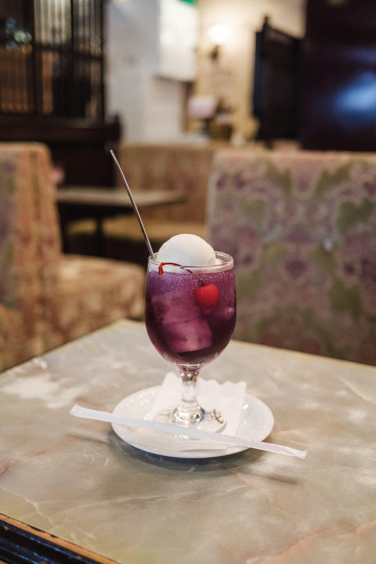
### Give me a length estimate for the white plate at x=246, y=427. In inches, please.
I'd put the white plate at x=246, y=427 at 5.8 inches.

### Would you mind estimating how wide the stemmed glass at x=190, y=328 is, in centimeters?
That'd be about 7.8 centimeters.

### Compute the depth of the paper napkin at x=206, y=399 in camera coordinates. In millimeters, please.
The depth is 769 millimeters.

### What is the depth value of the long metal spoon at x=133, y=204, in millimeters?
Roughly 697 millimeters from the viewpoint.

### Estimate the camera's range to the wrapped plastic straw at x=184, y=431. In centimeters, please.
Roughly 67.5 centimeters.

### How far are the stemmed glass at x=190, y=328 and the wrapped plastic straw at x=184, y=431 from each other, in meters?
Straight line: 0.090 meters.

